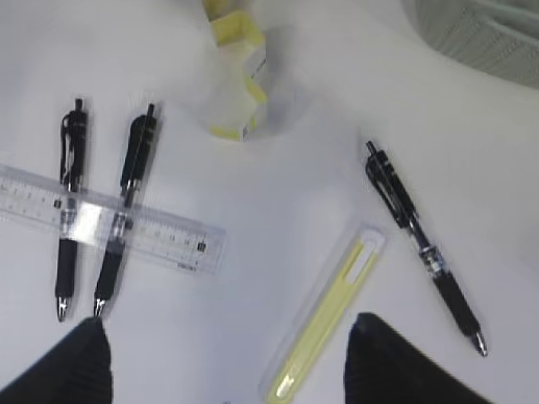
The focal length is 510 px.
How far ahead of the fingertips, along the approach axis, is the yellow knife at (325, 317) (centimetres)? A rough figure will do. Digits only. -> 17
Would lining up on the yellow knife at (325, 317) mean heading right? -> Yes.
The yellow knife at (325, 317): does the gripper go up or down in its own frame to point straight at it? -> down
